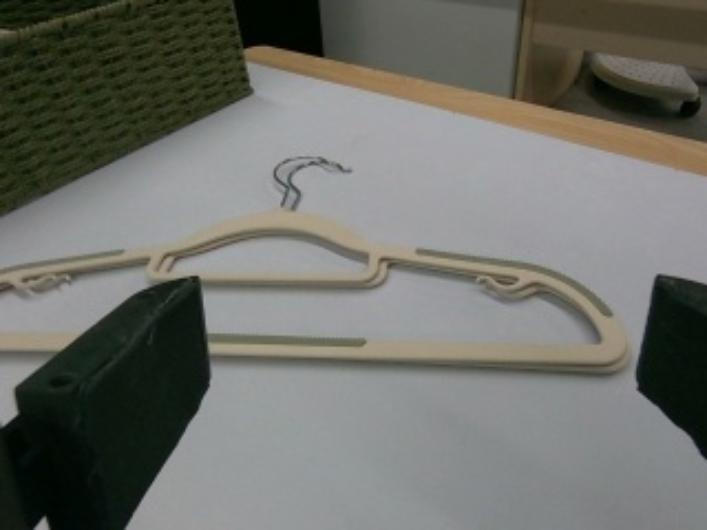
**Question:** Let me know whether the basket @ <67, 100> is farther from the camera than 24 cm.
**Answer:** Yes.

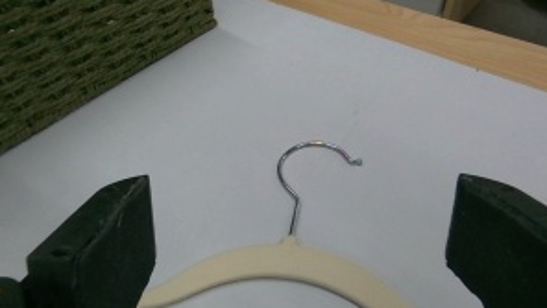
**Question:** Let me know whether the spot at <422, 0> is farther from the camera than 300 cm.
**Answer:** No.

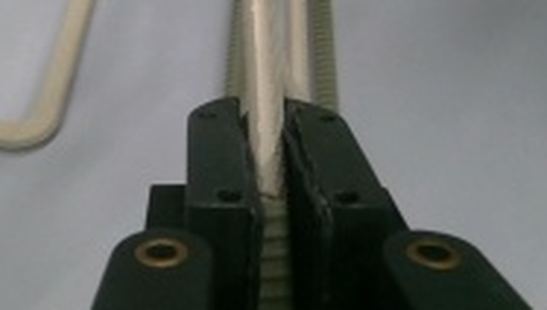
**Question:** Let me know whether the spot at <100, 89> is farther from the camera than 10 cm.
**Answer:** Yes.

